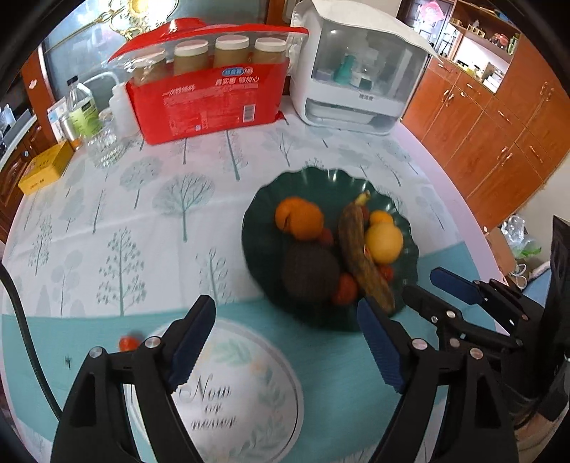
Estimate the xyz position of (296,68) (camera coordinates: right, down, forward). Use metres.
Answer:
(0.027, -0.360, 0.353)

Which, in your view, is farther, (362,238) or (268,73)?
(268,73)

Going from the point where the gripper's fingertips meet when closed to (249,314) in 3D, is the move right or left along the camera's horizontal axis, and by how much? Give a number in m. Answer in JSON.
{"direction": "left", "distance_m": 0.038}

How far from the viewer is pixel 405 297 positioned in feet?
0.491

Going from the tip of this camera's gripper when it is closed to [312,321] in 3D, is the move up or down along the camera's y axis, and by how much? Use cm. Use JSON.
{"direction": "down", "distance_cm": 4.8}

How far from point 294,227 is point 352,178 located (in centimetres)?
15.9

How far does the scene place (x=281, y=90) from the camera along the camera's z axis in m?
0.352

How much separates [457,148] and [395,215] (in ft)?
5.728

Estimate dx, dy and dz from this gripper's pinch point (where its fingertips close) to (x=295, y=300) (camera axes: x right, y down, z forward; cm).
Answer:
(1.3, 2.7, 9.3)

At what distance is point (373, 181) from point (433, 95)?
1.897 metres

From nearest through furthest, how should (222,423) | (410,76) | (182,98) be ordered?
(222,423)
(182,98)
(410,76)

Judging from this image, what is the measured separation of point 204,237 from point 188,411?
0.216m

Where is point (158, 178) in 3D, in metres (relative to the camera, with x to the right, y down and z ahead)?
(-0.209, -0.105, 0.312)

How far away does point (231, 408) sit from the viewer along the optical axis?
17.8cm

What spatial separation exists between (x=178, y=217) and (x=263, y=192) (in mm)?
125

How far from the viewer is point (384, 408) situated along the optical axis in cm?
19.0

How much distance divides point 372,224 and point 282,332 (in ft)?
0.617

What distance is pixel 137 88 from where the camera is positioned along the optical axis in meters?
0.222

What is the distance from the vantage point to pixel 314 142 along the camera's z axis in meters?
0.401

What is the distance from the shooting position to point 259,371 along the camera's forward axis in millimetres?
204

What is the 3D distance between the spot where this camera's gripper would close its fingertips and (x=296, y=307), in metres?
0.099

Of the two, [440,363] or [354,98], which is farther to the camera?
[354,98]

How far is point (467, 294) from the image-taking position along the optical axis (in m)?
0.138

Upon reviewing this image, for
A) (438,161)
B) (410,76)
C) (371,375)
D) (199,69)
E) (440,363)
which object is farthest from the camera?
(438,161)

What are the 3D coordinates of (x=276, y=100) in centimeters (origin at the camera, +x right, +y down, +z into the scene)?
(-1.4, -27.7, 36.7)

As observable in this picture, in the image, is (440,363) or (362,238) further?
(362,238)

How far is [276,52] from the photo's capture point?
0.265m
